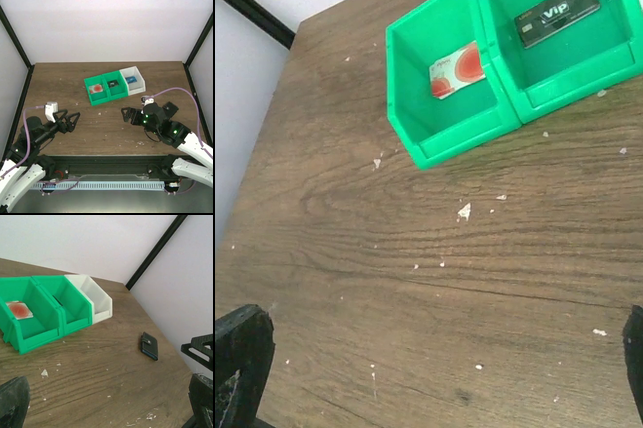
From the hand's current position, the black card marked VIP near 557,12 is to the right.
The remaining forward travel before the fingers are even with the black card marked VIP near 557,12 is 38.8 cm.
